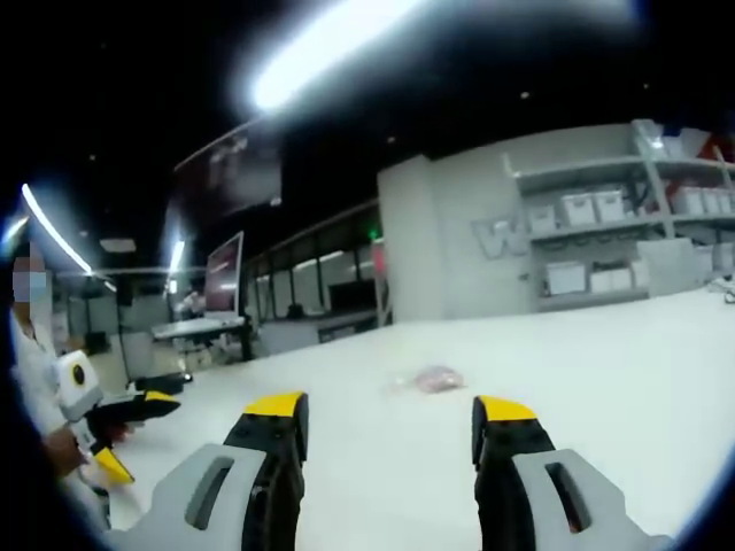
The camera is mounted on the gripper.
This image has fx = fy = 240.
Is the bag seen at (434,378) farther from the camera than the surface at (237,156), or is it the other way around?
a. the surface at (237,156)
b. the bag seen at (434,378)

a.

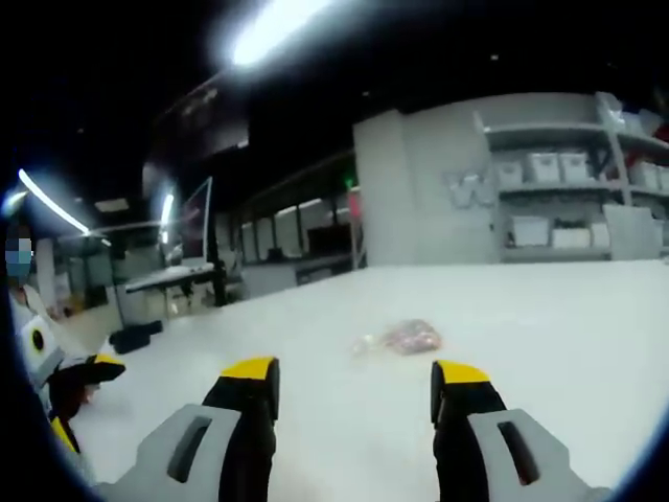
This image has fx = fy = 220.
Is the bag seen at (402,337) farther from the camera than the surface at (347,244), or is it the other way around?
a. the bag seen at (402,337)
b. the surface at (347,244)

b.

